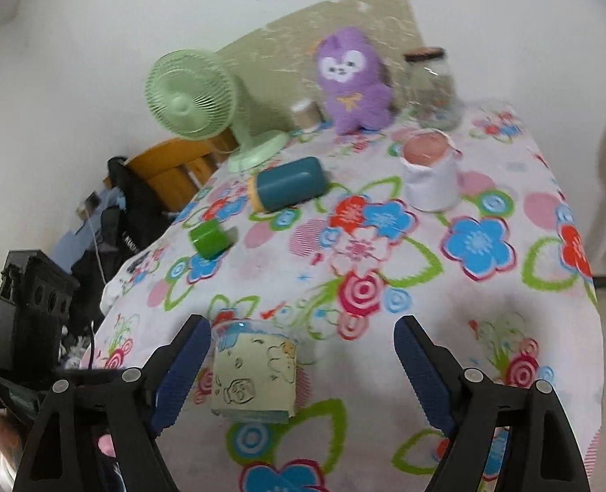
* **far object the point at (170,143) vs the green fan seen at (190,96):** The point at (170,143).
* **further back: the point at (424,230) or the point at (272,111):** The point at (272,111).
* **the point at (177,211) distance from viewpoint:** 1092 millimeters.
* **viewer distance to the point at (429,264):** 236 millimeters.
